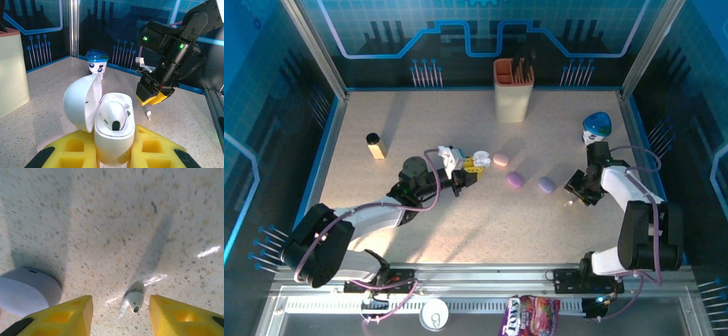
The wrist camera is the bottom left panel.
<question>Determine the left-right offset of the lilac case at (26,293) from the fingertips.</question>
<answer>left: 7.7 cm</answer>
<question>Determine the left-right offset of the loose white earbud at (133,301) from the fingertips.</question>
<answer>right: 1.0 cm</answer>
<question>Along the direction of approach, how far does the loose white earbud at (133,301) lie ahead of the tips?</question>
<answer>1.8 cm</answer>
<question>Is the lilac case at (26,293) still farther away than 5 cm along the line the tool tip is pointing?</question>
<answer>no</answer>
